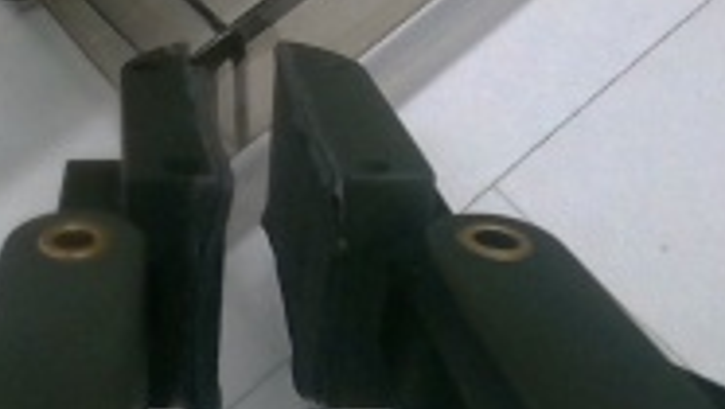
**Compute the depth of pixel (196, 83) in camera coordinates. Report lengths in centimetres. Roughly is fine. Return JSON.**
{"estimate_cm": 9}

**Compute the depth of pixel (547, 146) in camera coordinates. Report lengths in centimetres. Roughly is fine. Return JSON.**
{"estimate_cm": 13}

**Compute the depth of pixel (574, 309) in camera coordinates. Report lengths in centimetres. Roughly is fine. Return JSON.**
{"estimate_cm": 7}

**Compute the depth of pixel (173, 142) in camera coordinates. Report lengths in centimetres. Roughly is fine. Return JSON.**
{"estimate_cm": 8}

